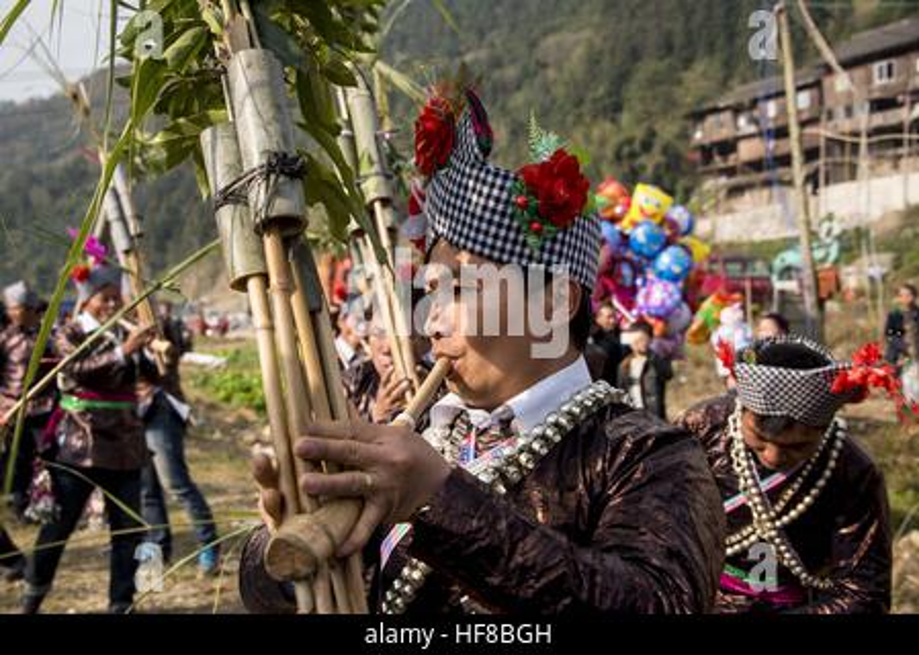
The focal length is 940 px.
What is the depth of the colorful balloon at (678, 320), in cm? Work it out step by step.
Endpoints: (689, 306), (670, 332)
Physical span ≈ 32.0 cm
Span in pixels = √((689 - 670)² + (332 - 306)²) = 32 px
Depth = focal length · physical span / span in pixels = 940 · 32.0 / 32 = 940.0 cm
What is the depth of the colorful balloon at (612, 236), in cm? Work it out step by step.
Endpoints: (608, 221), (616, 252)
Physical span ≈ 32.5 cm
Span in pixels = √((616 - 608)² + (252 - 221)²) = 32 px
Depth = focal length · physical span / span in pixels = 940 · 32.5 / 32 = 954.7 cm
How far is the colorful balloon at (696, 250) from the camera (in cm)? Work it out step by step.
Endpoints: (687, 235), (706, 261)
Physical span ≈ 35.9 cm
Span in pixels = √((706 - 687)² + (261 - 235)²) = 32 px
Depth = focal length · physical span / span in pixels = 940 · 35.9 / 32 = 1054.6 cm
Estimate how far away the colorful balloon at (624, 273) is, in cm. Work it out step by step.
Endpoints: (625, 260), (625, 286)
Physical span ≈ 26.1 cm
Span in pixels = 286 - 260 = 26 px
Depth = focal length · physical span / span in pixels = 940 · 26.1 / 26 = 943.6 cm
